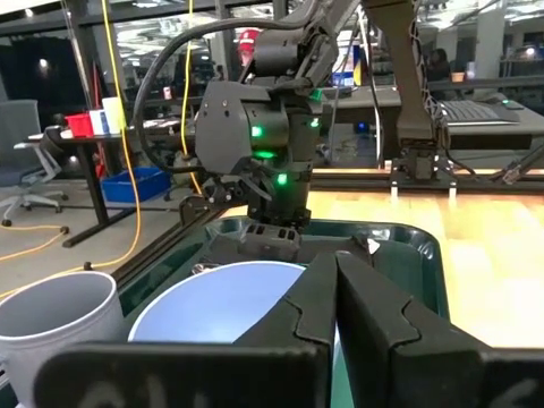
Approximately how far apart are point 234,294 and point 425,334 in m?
0.28

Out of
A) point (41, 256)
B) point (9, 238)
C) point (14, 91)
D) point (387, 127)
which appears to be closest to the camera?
point (387, 127)

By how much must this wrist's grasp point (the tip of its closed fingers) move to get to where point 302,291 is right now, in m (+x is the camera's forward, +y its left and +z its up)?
(-0.031, 0.009, 0.001)

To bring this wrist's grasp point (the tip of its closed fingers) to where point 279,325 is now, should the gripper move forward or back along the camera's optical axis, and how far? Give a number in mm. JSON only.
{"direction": "back", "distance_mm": 45}

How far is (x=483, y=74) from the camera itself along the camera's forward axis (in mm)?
3203

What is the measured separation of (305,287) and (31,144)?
3.25m

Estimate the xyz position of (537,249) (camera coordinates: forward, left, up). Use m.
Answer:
(0.472, -0.358, -0.062)

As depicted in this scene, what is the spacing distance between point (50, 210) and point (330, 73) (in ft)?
13.18

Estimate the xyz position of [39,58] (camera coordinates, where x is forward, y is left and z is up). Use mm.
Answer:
(3774, 2338, 1463)

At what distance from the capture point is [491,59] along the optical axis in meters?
3.15

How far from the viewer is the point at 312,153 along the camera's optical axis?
0.37m

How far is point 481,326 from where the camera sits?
348 mm

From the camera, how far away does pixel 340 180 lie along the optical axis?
2.623 feet

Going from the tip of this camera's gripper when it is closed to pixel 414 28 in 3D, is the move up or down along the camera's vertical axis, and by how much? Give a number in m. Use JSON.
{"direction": "up", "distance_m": 0.277}

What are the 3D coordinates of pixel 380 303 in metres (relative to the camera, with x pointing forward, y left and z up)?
(0.072, -0.022, -0.020)

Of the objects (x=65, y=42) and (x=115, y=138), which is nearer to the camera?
(x=115, y=138)

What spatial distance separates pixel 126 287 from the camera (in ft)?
1.45

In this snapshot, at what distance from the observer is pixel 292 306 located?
0.07 m

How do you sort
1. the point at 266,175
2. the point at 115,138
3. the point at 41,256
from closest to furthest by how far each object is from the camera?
the point at 266,175, the point at 115,138, the point at 41,256

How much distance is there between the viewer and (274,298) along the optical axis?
0.33m

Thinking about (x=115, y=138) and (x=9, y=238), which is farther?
(x=9, y=238)

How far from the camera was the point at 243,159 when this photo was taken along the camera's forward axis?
320mm

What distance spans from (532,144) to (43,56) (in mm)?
4311

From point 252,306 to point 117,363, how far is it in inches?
11.94

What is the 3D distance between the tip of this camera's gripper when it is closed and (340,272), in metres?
0.02

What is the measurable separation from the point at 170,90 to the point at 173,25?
60.2cm

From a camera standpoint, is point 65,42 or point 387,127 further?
point 65,42
